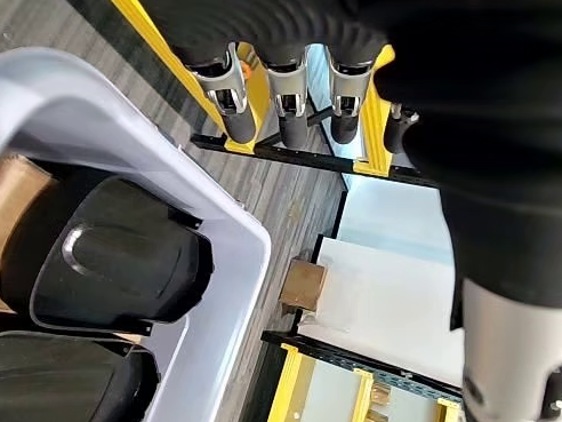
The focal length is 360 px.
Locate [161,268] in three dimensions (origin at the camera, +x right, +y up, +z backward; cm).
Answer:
(-13.6, -6.7, -42.7)

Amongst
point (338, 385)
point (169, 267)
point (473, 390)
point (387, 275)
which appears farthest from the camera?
point (387, 275)

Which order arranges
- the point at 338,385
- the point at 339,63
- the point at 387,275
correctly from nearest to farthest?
the point at 339,63, the point at 338,385, the point at 387,275

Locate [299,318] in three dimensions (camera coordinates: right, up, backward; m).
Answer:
(0.092, -0.512, -1.684)

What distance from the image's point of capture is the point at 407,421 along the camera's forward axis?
138.0 cm

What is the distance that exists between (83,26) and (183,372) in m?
0.625

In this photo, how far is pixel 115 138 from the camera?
0.284m

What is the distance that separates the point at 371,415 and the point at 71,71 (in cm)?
157.1

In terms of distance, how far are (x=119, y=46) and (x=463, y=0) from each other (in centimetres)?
84.6

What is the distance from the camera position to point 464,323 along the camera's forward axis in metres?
0.073

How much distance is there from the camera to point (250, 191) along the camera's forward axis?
1275mm

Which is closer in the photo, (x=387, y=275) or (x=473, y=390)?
(x=473, y=390)

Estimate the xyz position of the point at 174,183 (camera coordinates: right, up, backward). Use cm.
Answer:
(-10.0, 2.5, -35.1)

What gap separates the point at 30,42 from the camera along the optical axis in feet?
2.034

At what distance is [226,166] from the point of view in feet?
3.738

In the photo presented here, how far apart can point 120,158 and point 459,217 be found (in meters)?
0.304

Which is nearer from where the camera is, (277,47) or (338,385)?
(277,47)

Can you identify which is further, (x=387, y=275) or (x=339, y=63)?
(x=387, y=275)

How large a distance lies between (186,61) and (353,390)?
1.614m

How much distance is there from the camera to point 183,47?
0.332 feet

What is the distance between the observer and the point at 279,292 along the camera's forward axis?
5.119 ft

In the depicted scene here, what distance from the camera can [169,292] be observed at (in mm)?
448

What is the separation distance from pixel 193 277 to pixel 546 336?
460 millimetres
